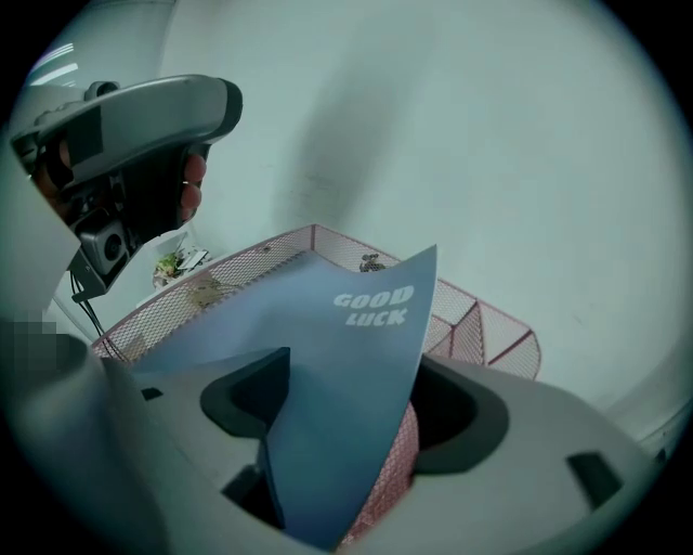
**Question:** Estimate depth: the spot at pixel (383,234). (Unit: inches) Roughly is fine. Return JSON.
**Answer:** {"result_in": 17}

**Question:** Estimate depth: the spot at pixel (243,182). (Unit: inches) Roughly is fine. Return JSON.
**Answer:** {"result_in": 22}

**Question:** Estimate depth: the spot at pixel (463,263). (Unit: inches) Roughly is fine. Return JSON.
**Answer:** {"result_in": 14}

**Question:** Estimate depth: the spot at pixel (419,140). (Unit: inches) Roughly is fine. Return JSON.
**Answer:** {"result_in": 11}

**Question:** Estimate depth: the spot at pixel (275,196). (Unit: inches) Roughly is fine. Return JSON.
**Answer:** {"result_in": 21}

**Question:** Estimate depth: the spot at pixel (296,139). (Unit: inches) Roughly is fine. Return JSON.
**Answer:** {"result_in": 15}

